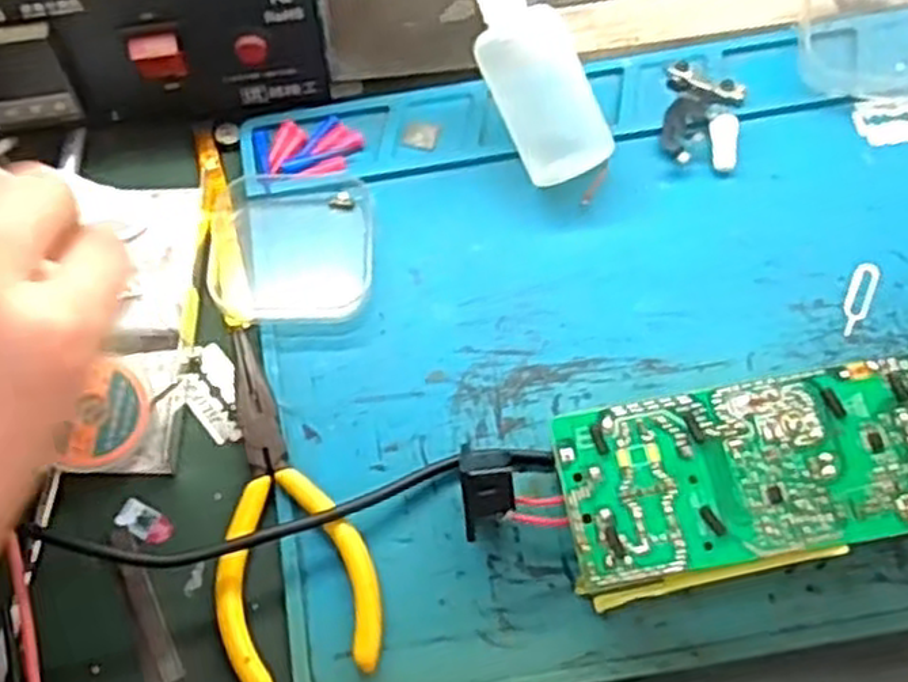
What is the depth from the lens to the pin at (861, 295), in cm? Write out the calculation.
Opposite edges: (869, 262), (847, 337)
Actual span across the line of sight: about 2.9 cm
Apparent span = sqrt((869 - 847)^2 + (337 - 262)^2) = 78 px
Focal length: about 940 px
Depth = focal length * actual span / apparent span = 940 * 2.9 / 78 = 34.9 cm
